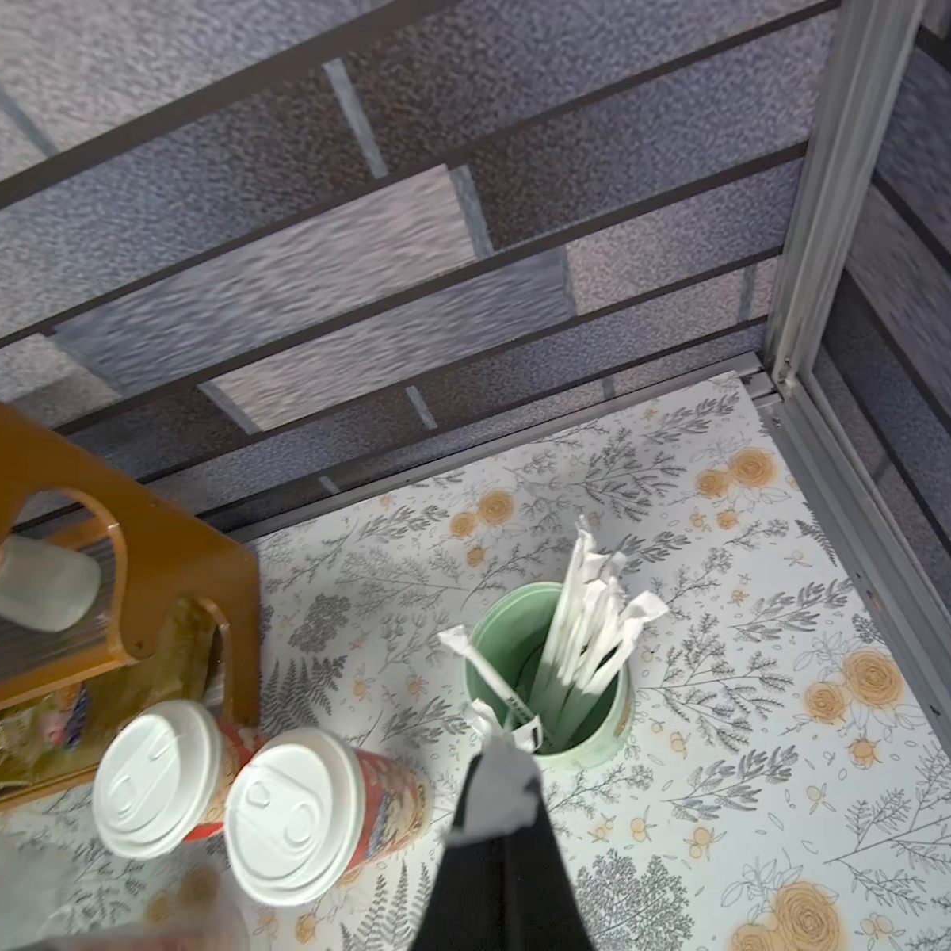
**Quick check: width of the white lid at pixel (298, 790)?**
about 8.5 centimeters

